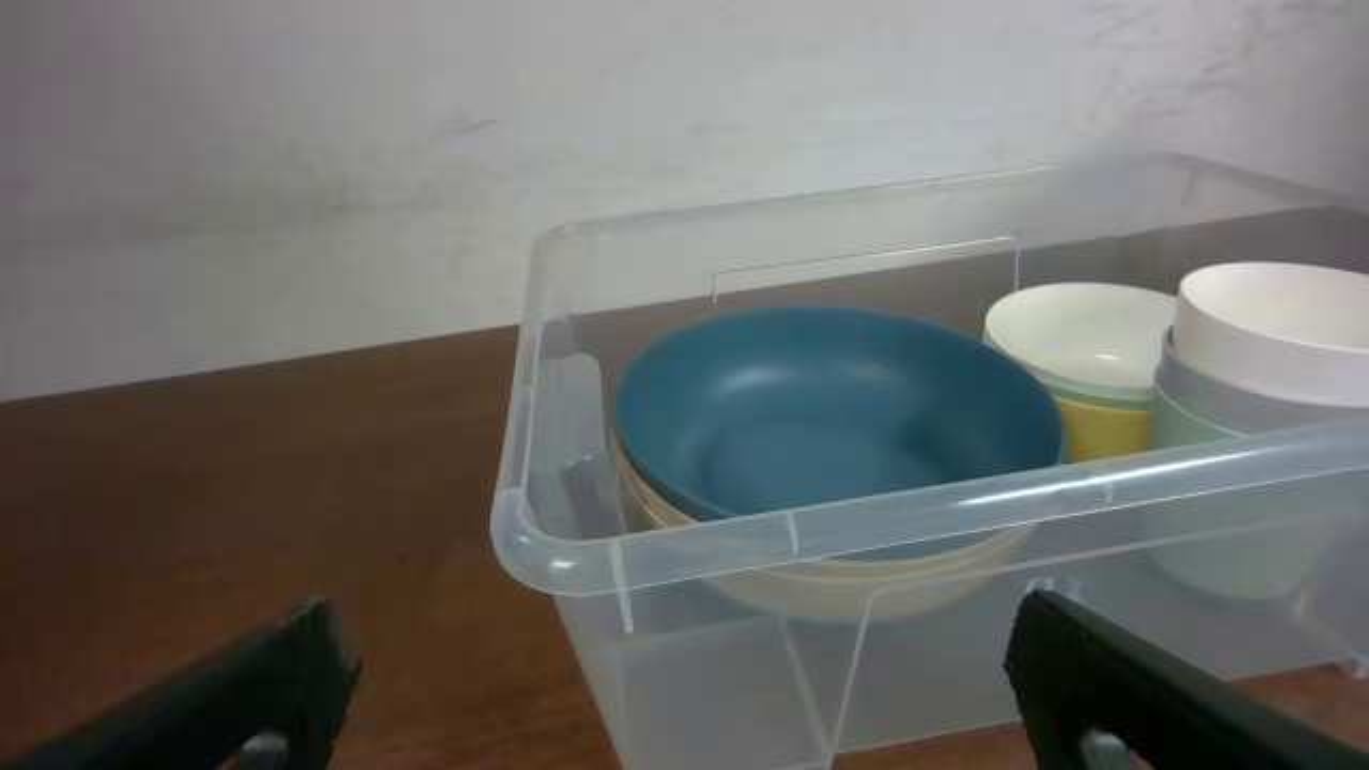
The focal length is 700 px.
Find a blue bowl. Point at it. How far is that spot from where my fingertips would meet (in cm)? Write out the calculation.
Where the fingertips would meet: pixel (680, 632), depth ~ 9.5 cm
Blue bowl: pixel (792, 407), depth ~ 39.6 cm
Ahead = object depth - fingertip depth = 39.6 - 9.5 = 30.1 cm
Right of the fingertips ~ 6.1 cm
Down from the fingertips ~ -2.2 cm
Total distance = sqrt(ahead**2 + right**2 + down**2) = sqrt(30.1**2 + 6.1**2 + (-2.2)**2) = 30.8 cm
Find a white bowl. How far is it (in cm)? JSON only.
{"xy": [1271, 319], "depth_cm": 25.1}
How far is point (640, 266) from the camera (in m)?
0.399
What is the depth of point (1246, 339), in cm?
23.6
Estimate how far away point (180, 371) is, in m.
0.580
